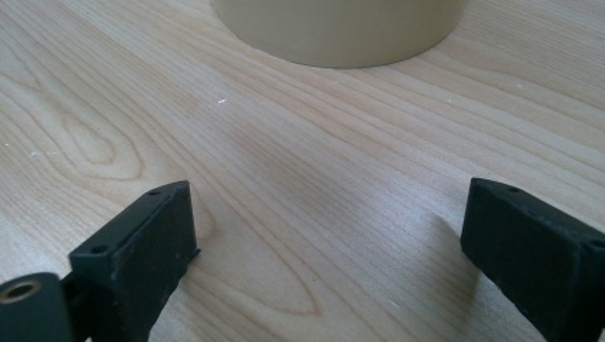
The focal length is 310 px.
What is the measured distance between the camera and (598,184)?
109mm

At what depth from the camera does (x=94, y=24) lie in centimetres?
14.9

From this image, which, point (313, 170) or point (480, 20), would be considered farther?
point (480, 20)

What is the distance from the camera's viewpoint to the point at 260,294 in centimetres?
9.2

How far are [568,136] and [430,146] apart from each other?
0.181 feet

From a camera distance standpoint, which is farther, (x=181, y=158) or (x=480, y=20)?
(x=480, y=20)

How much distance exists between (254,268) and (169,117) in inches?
2.74

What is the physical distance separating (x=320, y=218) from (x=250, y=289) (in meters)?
0.031

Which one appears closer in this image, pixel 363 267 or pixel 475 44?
pixel 363 267

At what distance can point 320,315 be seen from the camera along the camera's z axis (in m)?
0.089

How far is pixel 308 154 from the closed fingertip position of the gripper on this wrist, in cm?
1.4

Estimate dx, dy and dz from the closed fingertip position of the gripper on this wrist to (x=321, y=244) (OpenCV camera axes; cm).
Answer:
(-0.3, 1.7, -1.3)

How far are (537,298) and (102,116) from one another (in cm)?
15.0

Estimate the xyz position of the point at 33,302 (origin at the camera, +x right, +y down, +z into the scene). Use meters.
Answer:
(-0.038, 0.019, 0.044)

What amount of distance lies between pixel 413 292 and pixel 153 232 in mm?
74

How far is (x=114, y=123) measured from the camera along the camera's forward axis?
0.398 ft

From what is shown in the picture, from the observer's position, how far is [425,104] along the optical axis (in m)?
0.126

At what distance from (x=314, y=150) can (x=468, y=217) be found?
5.5cm

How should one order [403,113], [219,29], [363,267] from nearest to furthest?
[363,267] → [403,113] → [219,29]

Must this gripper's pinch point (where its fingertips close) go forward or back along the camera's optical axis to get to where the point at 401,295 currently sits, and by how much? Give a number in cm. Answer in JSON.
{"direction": "back", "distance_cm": 2.1}

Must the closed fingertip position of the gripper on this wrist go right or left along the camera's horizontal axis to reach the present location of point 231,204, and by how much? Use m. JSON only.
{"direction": "left", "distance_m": 0.033}

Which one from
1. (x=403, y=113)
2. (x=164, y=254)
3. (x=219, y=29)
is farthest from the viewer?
(x=219, y=29)

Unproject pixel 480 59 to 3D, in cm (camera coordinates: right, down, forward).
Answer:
(8.0, -5.0, 13.8)

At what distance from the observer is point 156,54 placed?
5.49 inches

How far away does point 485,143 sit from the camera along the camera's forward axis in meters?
0.117

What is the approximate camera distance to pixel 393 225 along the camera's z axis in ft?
0.334

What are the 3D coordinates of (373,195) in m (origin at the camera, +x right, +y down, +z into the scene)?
(0.024, 0.009, 0.107)
